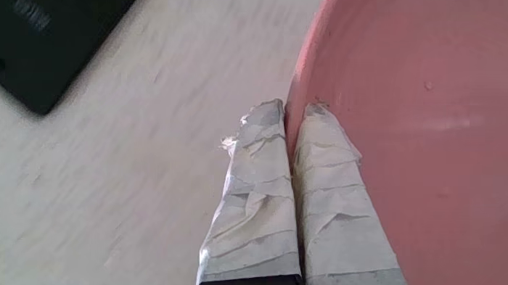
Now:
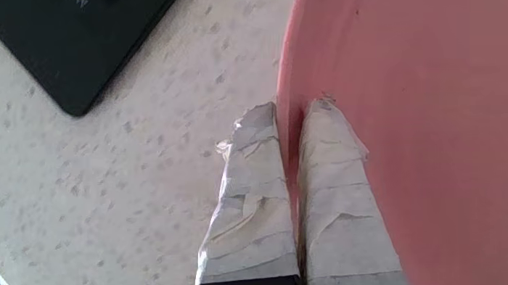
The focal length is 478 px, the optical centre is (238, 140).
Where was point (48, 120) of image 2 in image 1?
[10, 125]
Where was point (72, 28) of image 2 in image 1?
[33, 46]
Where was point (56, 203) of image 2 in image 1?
[18, 198]
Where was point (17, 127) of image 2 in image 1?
out of view
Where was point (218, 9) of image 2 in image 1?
[154, 24]
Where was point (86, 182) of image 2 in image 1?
[47, 174]
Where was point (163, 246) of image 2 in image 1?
[120, 217]
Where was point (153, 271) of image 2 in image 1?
[112, 242]
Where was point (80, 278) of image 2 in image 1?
[43, 262]
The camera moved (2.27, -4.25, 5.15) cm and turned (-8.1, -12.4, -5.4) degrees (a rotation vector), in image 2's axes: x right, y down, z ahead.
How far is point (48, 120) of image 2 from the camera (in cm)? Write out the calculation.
In image 1: (10, 125)
Lens distortion: small
With the camera's turn undone = (10, 125) rotated by (8.1, 12.4, 5.4) degrees = (129, 44)
Disparity in x = 129 − 48 = 81 px
Pixels from centre = 129 − 238 = -109 px
Depth = (focal length × move right − pixels from centre × move ahead) / disparity = (478 × 2.27 − (-109) × 5.15) / 81 = (1085.06 − (-561.35)) / 81 = 1646.41 / 81 = 20.3 cm
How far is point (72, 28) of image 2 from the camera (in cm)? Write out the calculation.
In image 1: (33, 46)
Lens distortion: small
With the camera's turn undone = (33, 46) rotated by (8.1, 12.4, 5.4) degrees = (154, -32)
Disparity in x = 154 − 72 = 82 px
Pixels from centre = 154 − 238 = -84 px
Depth = (focal length × move right − pixels from centre × move ahead) / disparity = (478 × 2.27 − (-84) × 5.15) / 82 = (1085.06 − (-432.6)) / 82 = 1517.66 / 82 = 18.5 cm
